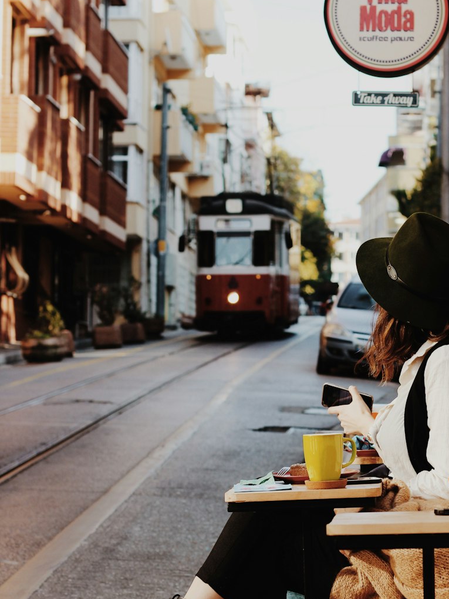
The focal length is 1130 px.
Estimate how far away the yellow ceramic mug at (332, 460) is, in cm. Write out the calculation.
Edges: (303, 454), (356, 454)
Physical span ≈ 14.7 cm
Span in the image = 356 − 303 = 53 px
Distance = focal length × physical span / span in the image = 1130 × 14.7 / 53 = 313.4 cm
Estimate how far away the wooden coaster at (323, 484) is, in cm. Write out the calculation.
Edges: (305, 484), (347, 482)
Physical span ≈ 11.7 cm
Span in the image = √((347 − 305)² + (484 − 482)²) = 42 px
Distance = focal length × physical span / span in the image = 1130 × 11.7 / 42 = 314.8 cm
